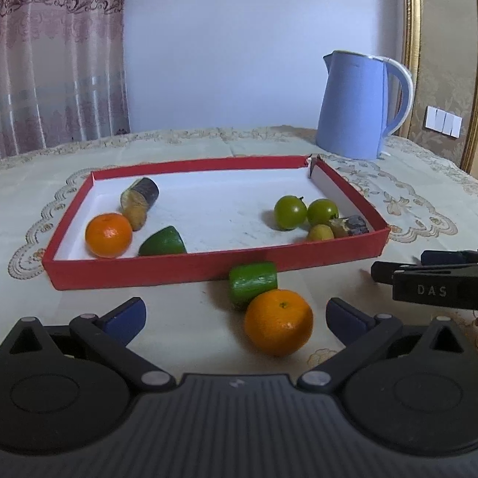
Is the orange at x=277, y=319 too wide to fit between the fingers when they open to 1 inch? (Y/N)
Y
In the picture, would the blue kettle be moved right or left to get to the red tray at x=224, y=189?
Left
The blue kettle stays put; if you carried the orange at x=277, y=319 there, would you move it right or left across the image?
Right
To drag the red tray at x=224, y=189 across to the orange at x=277, y=319, does it go up or down in the image?
Down
Considering only the image's vertical axis, to reach the orange at x=277, y=319, which way does the blue kettle need to move?
Down
Tell me: is the orange at x=277, y=319 closer to or farther from the camera than the red tray at x=224, y=189?
Closer
